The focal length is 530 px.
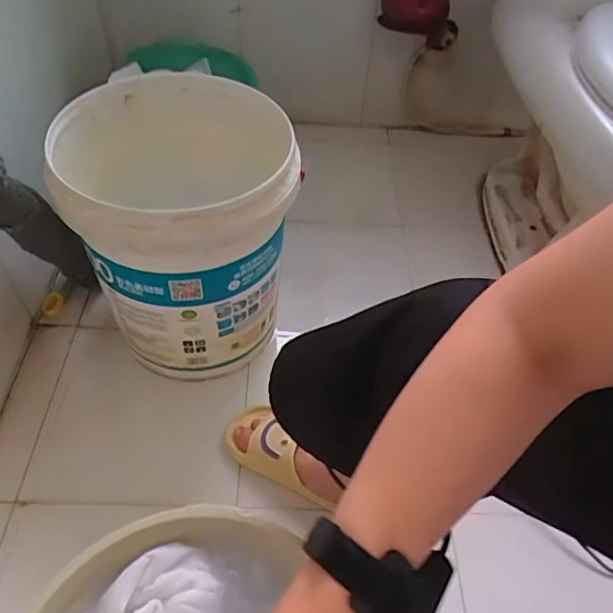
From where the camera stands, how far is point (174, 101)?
746 mm

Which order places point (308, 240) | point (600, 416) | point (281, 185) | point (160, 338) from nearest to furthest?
1. point (600, 416)
2. point (281, 185)
3. point (160, 338)
4. point (308, 240)

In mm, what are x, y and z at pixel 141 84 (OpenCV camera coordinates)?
(-227, -306, 726)

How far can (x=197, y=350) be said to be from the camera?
0.80 m

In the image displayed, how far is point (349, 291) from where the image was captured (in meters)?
1.35

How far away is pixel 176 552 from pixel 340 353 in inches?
12.60

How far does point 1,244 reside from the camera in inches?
30.36

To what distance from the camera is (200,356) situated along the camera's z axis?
807 millimetres

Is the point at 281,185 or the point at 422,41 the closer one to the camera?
the point at 281,185

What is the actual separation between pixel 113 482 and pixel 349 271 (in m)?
0.71

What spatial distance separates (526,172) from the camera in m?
1.20

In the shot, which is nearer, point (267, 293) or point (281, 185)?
point (281, 185)

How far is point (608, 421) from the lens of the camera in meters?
0.32

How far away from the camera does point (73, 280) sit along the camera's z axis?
889 mm

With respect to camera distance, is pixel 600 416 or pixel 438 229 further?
pixel 438 229

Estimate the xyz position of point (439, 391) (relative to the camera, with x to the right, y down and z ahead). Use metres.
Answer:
(0.070, 0.045, 0.279)

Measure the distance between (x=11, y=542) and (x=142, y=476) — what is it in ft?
0.72

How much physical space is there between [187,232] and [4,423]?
45.1cm

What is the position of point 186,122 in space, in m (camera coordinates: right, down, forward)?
(-0.175, -0.267, 0.766)

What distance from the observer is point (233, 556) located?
1.964ft

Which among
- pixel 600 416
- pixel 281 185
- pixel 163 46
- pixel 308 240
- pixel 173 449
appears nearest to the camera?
pixel 600 416

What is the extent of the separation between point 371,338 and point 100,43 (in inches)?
43.68

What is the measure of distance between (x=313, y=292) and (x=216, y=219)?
2.591 ft
